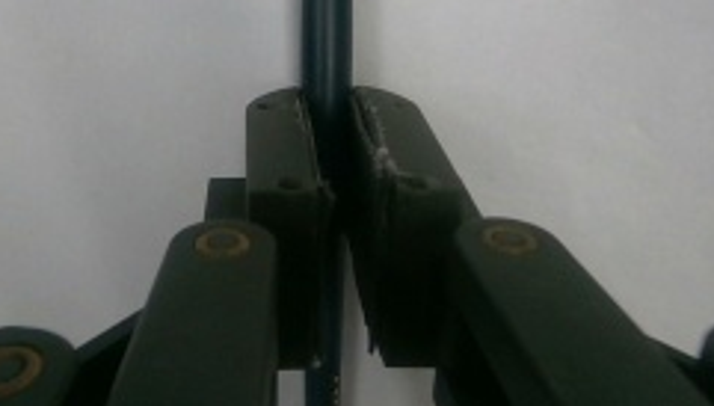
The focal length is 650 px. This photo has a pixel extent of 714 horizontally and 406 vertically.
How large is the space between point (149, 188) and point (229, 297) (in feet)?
0.160

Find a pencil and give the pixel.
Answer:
(327, 31)

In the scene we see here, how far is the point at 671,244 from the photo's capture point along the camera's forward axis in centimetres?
11.7

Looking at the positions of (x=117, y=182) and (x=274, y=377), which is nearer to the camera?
(x=274, y=377)

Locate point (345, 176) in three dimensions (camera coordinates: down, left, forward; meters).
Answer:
(-0.004, 0.002, 0.096)

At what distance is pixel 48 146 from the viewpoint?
0.104 meters

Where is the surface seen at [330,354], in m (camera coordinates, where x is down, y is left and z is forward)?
(0.024, 0.005, 0.105)

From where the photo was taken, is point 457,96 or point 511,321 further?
point 457,96

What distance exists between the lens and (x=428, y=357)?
8.6 cm

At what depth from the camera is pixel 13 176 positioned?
0.343 ft

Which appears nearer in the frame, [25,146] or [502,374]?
[502,374]

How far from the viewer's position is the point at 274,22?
103 mm

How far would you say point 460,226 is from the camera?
0.263ft

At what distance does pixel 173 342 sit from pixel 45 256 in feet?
0.202

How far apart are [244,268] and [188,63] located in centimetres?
4.7

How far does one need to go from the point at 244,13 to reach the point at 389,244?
1.88 inches

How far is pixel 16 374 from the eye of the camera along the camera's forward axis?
59 millimetres

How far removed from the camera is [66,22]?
0.328 feet
